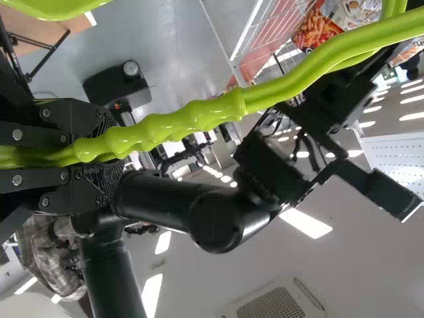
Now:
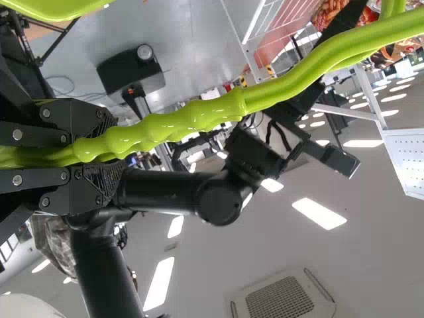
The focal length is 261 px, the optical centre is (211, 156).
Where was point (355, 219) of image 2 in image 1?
[340, 229]
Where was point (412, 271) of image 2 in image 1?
[396, 275]
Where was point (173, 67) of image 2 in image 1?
[158, 83]
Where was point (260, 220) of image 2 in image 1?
hidden
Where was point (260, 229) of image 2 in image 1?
[248, 241]
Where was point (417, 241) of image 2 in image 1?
[399, 246]
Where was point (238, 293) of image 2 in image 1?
[229, 306]
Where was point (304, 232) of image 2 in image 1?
[292, 242]
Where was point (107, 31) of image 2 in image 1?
[94, 48]
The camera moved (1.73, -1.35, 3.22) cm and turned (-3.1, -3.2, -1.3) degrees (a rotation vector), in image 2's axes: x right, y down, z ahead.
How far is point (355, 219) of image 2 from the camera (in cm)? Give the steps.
In image 1: (340, 229)
Lens distortion: small
Corrected for the turn = (340, 229) rotated by (3.1, 3.2, 1.3) degrees = (355, 219)
Shift in x = 355 − 355 = 0 px, too small to triangulate
Depth by eye ≈ 277.3 cm
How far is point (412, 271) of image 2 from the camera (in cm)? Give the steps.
In image 1: (396, 275)
Lens distortion: small
Corrected for the turn = (396, 275) rotated by (3.1, 3.2, 1.3) degrees = (411, 267)
Shift in y = 267 − 271 = -4 px, too small to triangulate
Depth by eye ≈ 194.5 cm
